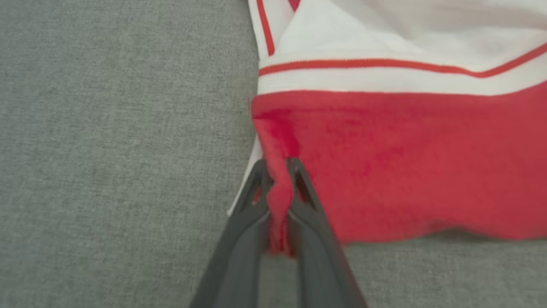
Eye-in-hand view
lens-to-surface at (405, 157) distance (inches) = 4.6
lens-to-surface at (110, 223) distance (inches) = 4.3
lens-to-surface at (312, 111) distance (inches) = 4.6
